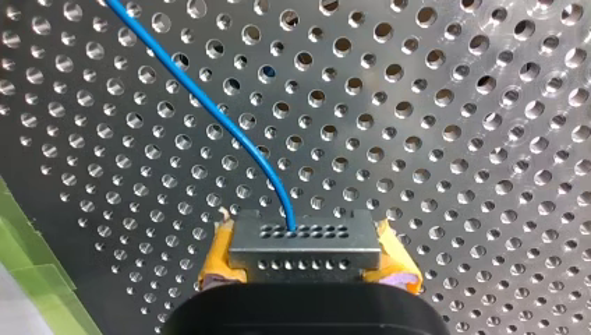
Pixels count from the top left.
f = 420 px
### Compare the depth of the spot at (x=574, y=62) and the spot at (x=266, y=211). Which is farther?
the spot at (x=266, y=211)

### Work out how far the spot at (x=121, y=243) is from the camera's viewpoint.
~27.8 cm

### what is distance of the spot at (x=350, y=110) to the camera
~21.9 cm

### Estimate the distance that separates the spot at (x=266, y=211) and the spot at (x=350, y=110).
~8.0 cm

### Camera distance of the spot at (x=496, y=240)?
~24.8 cm

